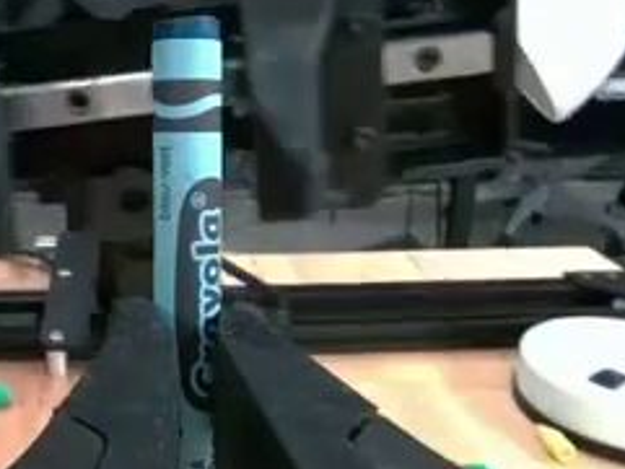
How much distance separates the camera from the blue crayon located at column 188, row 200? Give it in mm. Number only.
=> 101
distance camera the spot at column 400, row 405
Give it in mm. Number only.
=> 526
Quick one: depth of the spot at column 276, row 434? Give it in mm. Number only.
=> 73
